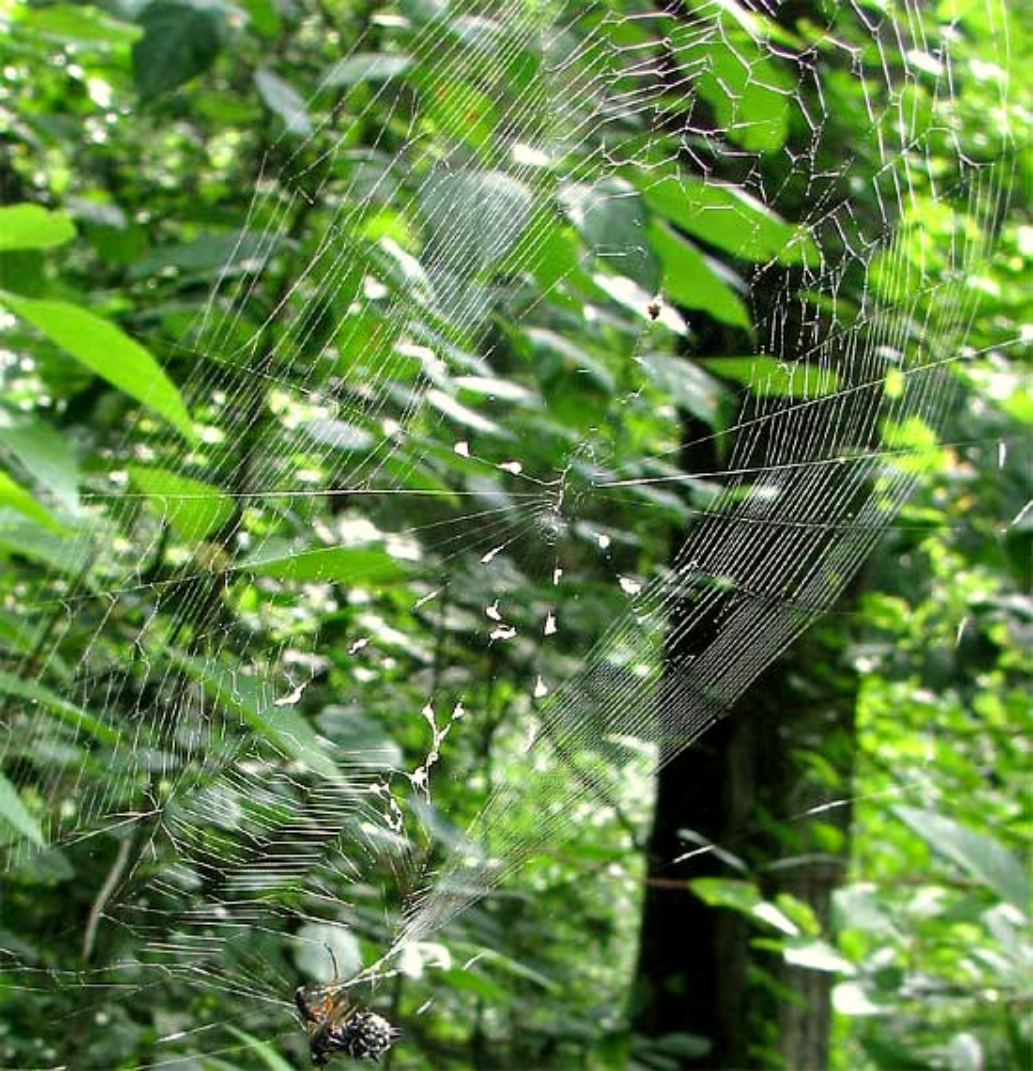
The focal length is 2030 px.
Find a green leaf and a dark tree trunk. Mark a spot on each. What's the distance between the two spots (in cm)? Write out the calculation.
Green leaf: at (729, 220), depth ≈ 117.0 cm
Dark tree trunk: at (750, 810), depth ≈ 230.8 cm
Gap across the image ≈ 51.4 cm
Depth gap = 230.8 - 117.0 = 113.8 cm
Distance = √(gap across the image² + depth gap²) = √(51.4² + 113.8²) = 124.9 cm
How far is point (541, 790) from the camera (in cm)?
102.6
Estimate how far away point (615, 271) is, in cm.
122.3
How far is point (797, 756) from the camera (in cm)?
236.4
